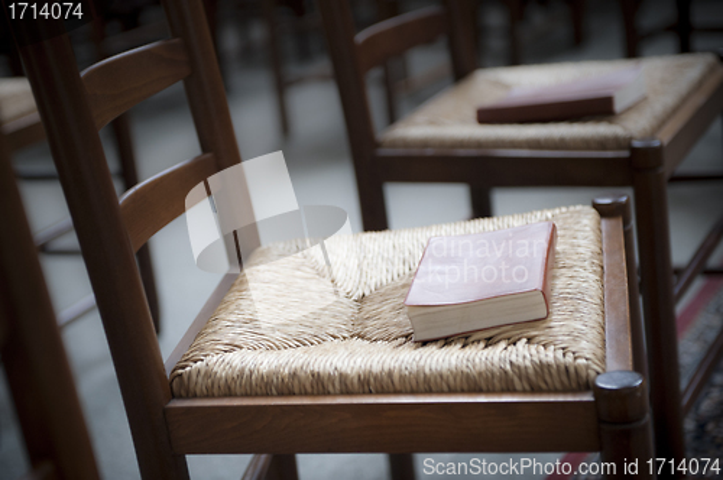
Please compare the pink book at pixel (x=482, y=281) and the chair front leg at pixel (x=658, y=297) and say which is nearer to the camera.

The pink book.

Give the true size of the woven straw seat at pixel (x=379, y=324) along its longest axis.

34.2 cm.

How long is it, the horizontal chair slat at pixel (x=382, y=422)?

33.7 cm.

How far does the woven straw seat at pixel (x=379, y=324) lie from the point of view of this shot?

101.4 cm.

